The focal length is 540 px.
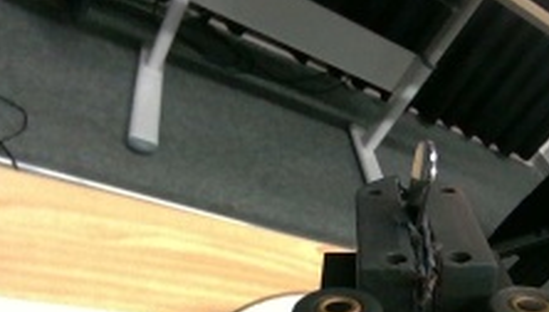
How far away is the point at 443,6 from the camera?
196.8cm

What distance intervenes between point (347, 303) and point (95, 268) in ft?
0.75

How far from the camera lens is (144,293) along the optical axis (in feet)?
0.91

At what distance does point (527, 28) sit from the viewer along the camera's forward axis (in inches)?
85.17

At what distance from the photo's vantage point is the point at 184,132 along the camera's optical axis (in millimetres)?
1496

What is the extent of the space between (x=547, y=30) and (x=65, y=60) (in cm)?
120.5

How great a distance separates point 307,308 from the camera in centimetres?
7.2

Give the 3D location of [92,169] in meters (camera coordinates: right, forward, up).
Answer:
(-0.388, 1.238, -0.034)

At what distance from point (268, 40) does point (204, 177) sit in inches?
35.79

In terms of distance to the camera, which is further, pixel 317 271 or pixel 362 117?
pixel 362 117

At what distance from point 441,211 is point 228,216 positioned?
1235 mm

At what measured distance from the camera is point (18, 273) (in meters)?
0.26

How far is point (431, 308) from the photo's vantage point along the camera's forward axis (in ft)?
0.25

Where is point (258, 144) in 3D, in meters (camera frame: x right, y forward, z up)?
(-0.041, 1.616, 0.030)

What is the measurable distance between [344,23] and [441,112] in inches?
38.60

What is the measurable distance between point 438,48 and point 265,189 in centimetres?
69.3

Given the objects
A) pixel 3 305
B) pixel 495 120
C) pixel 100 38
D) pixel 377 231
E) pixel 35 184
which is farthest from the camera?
pixel 495 120

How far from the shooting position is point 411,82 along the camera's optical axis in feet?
5.54

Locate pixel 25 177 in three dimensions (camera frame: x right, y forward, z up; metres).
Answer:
(-0.129, 0.304, -0.012)

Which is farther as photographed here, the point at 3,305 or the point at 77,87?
the point at 77,87

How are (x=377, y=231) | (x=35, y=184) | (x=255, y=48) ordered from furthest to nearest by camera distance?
(x=255, y=48), (x=35, y=184), (x=377, y=231)

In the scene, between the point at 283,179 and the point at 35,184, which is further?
the point at 283,179

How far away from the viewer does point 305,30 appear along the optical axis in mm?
1591
